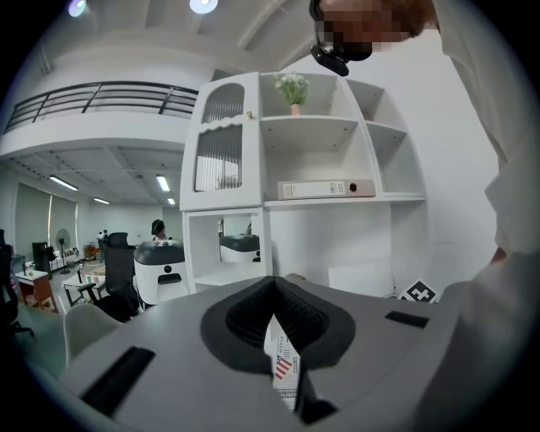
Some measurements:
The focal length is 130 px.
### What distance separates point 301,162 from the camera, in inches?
Its depth is about 24.7 inches.

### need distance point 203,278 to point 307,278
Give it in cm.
About 100.3 centimeters apart.

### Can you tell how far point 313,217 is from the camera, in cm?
109.1 centimeters or so.

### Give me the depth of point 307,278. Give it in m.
It's about 1.120 meters away.

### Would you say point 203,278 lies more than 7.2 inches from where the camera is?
Yes.

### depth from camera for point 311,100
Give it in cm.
Depth: 57.0 centimeters.

